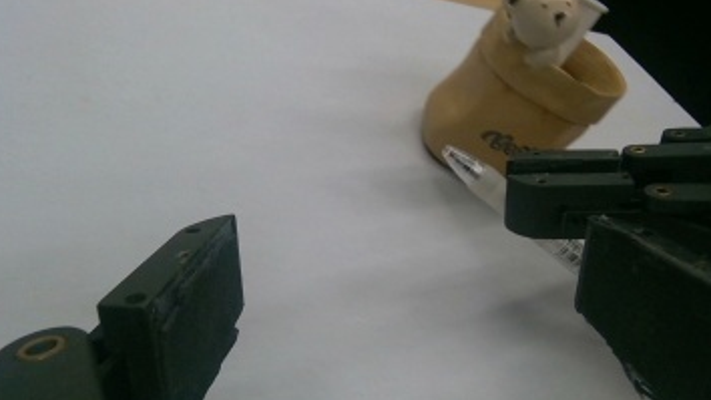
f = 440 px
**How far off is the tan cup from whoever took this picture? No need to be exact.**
0.22 m.

